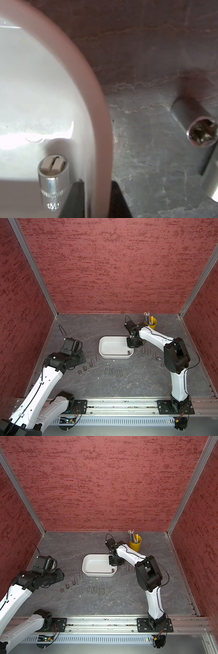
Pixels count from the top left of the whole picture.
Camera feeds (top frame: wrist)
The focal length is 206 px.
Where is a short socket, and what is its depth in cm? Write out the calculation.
Position in the image: (53, 184)
Opposite edges: (39, 185), (70, 180)
Size in the image = sqrt((70 - 39)^2 + (185 - 180)^2) = 31 px
True size ≈ 1.9 cm
Depth = focal length * true size / size in the image = 206 * 1.9 / 31 = 12.6 cm
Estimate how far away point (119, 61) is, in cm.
12.4
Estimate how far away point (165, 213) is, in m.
0.158
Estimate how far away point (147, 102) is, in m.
0.131
